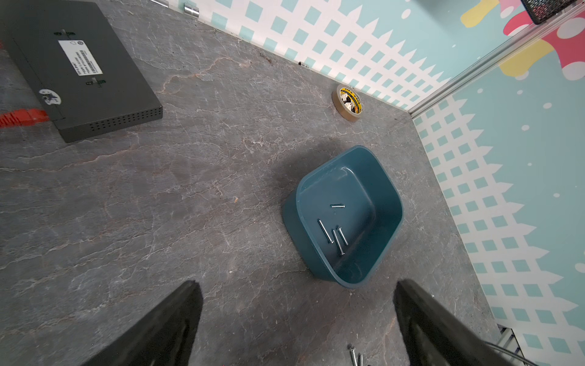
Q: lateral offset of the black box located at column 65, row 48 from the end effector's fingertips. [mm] 253 mm left
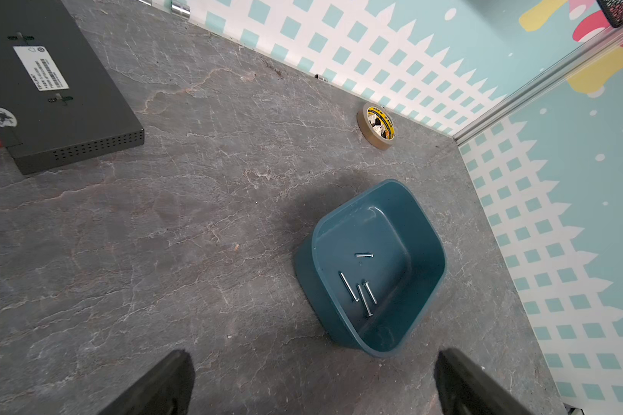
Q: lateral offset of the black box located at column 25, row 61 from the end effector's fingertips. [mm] 250 mm left
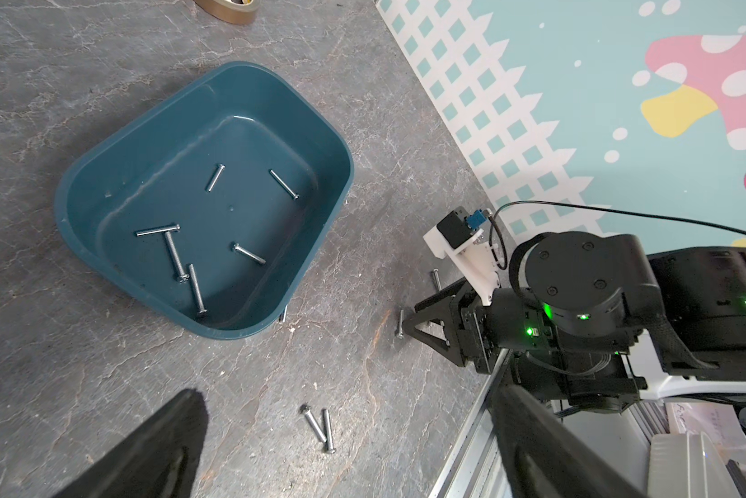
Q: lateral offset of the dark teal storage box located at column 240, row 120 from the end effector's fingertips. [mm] 120 mm left
